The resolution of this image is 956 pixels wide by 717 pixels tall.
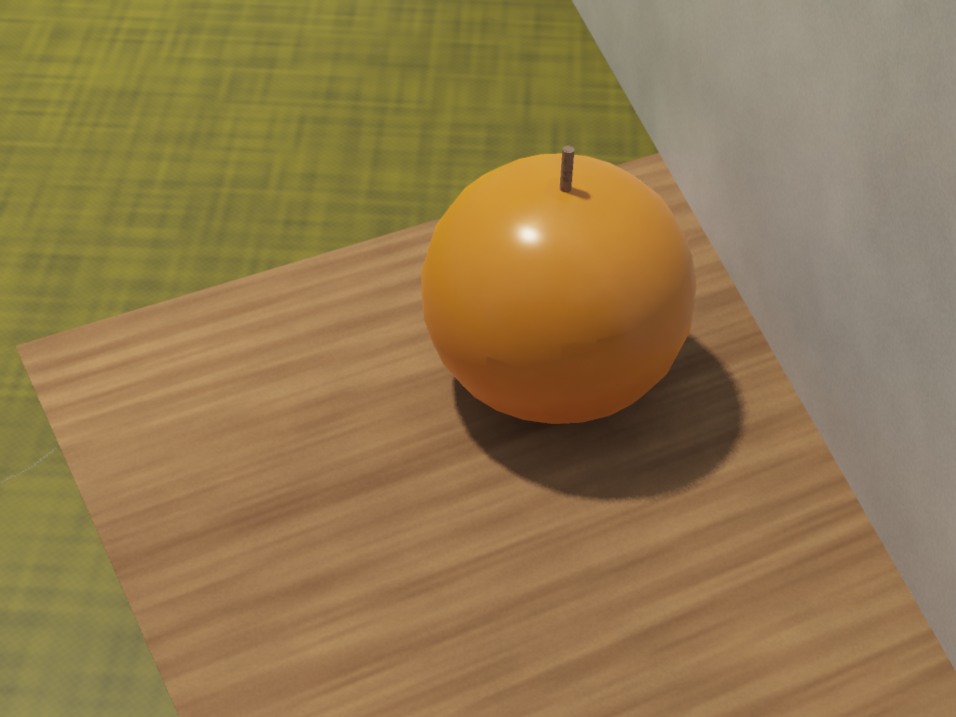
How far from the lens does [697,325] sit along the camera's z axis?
394 mm

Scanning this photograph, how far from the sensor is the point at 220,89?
46.2 cm

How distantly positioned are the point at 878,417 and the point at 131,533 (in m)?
0.16

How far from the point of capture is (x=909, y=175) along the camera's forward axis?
12.11 inches

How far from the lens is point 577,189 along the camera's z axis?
34.1 centimetres

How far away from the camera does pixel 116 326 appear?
0.39 meters

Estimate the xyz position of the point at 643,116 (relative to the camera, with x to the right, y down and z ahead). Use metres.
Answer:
(0.046, -0.067, 0.452)

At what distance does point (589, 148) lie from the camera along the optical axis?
446mm

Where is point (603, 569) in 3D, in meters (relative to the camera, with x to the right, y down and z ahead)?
(0.026, 0.044, 0.339)

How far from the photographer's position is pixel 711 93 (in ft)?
1.31

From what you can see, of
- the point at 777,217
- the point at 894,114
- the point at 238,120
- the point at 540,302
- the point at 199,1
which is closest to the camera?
the point at 894,114

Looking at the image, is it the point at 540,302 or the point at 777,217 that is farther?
the point at 777,217

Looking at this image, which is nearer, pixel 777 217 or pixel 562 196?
pixel 562 196

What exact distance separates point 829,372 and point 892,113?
6.9 centimetres

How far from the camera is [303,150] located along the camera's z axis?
0.44 meters

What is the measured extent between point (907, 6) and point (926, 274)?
0.164 feet

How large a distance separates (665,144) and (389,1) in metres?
0.11

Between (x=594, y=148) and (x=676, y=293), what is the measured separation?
4.44 inches

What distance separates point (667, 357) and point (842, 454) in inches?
1.83

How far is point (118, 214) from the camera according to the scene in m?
0.42

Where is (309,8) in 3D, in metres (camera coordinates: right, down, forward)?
(-0.051, -0.106, 0.494)

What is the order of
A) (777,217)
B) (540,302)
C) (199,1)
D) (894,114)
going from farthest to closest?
(199,1)
(777,217)
(540,302)
(894,114)

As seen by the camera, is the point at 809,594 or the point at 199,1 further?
the point at 199,1
